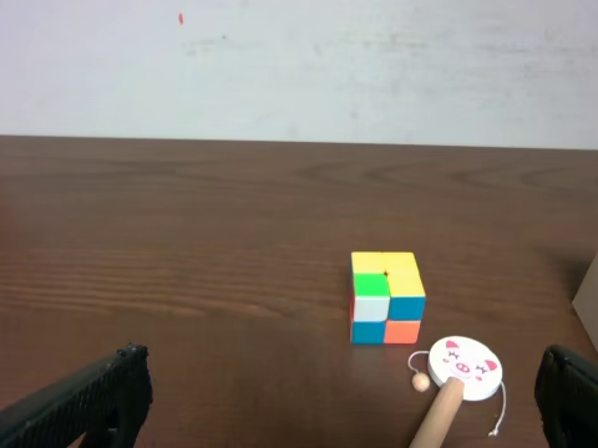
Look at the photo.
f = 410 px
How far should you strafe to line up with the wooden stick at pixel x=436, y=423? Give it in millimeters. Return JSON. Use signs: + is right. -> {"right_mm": 59}
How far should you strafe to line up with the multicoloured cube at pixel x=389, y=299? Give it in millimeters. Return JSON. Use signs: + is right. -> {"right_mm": 35}
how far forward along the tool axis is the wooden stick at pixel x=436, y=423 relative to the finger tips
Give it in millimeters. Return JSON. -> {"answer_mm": 94}
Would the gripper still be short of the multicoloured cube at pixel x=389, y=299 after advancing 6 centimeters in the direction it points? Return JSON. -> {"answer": true}
